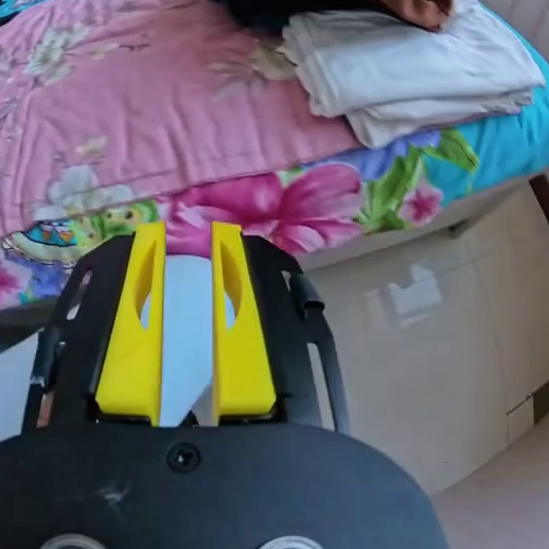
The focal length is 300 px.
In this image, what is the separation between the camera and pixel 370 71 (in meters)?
0.287

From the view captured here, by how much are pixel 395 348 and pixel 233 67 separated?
0.790 metres

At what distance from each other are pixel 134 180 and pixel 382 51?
0.344m

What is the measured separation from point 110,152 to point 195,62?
186 mm

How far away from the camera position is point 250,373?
0.233ft

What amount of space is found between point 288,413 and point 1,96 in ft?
2.234

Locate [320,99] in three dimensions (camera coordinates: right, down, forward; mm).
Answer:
(60, -185, 292)

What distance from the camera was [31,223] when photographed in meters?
0.280

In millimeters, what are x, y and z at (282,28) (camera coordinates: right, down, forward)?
(37, -362, 355)

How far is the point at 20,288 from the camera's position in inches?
12.26

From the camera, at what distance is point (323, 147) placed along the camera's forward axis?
320 mm

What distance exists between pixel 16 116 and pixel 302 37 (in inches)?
18.72

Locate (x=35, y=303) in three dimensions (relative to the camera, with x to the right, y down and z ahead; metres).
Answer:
(-0.333, 0.055, 0.332)

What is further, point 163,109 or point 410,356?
point 410,356

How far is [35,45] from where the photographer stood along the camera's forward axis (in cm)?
37.4

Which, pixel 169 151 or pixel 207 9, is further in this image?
pixel 207 9

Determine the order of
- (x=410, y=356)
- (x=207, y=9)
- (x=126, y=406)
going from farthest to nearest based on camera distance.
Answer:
(x=410, y=356), (x=207, y=9), (x=126, y=406)

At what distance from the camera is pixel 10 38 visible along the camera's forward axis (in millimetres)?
378

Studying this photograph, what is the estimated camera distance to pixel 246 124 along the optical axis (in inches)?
12.46

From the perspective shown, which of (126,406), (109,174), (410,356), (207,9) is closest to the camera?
(126,406)

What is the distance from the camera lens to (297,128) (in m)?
0.321

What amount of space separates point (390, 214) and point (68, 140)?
44.1 centimetres

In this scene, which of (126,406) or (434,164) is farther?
(434,164)
